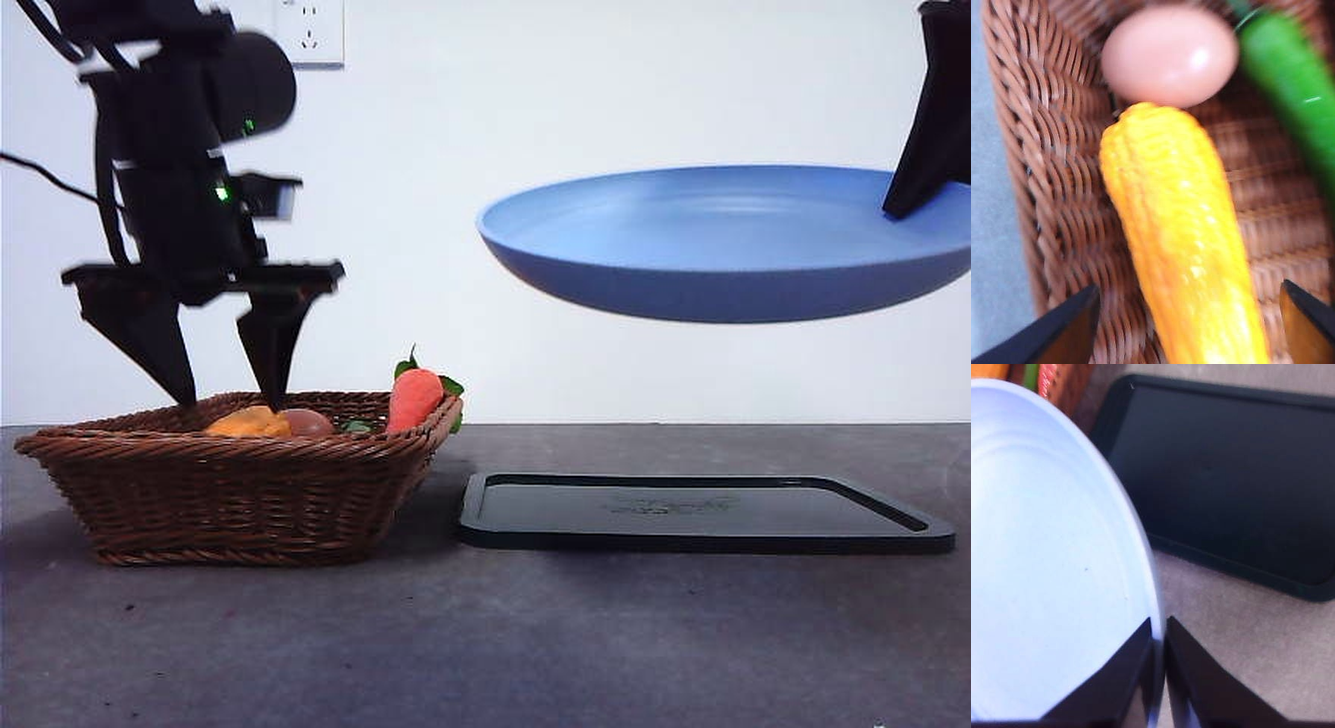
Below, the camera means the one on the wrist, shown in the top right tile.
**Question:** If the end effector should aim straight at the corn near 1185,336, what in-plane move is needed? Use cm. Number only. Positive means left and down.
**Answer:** [0.3, 2.5]

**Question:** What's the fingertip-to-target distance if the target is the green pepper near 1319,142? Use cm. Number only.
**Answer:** 9.0

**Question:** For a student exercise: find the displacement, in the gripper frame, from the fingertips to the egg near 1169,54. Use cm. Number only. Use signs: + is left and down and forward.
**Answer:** [1.0, -7.3, 6.6]

